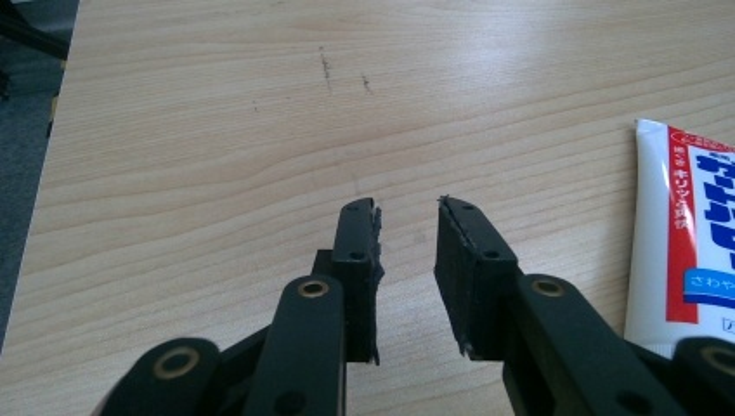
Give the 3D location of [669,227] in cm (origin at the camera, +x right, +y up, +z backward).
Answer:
(11.2, -0.7, -13.8)

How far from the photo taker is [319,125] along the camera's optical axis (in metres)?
0.20

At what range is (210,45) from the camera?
23.3 cm

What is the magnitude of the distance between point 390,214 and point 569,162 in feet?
0.31

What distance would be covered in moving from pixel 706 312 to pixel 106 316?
20.9 centimetres

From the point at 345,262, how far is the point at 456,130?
0.14 metres

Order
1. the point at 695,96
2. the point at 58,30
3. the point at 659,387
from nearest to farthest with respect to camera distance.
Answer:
the point at 659,387 → the point at 695,96 → the point at 58,30

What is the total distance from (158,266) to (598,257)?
7.41 inches

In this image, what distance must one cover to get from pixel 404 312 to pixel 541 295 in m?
0.08

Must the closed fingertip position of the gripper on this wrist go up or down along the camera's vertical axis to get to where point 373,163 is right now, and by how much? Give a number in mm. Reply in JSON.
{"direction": "up", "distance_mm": 24}

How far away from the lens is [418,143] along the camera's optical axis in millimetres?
193

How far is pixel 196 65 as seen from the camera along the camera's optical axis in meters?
0.22

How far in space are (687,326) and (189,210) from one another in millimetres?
192

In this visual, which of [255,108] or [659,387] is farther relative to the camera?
[255,108]

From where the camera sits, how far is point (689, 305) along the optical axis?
11.6cm

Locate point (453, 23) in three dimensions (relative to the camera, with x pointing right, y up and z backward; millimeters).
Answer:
(56, 121, -245)

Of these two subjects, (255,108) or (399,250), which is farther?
(255,108)

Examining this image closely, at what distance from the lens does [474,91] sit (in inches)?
8.39

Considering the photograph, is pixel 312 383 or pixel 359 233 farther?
pixel 359 233

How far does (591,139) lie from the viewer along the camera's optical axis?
19.5 cm

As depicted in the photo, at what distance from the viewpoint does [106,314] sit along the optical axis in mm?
148

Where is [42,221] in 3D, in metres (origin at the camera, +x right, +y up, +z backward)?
(-0.148, -0.006, -0.170)

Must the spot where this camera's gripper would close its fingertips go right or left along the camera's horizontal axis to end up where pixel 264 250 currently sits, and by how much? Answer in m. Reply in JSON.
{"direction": "left", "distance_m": 0.055}

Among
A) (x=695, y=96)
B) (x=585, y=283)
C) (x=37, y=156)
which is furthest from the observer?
(x=37, y=156)

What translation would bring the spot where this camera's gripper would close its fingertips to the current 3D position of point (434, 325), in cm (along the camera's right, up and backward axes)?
(1.6, -4.4, -3.5)

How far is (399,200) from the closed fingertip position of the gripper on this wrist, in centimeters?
6.5

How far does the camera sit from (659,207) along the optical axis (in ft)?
0.49
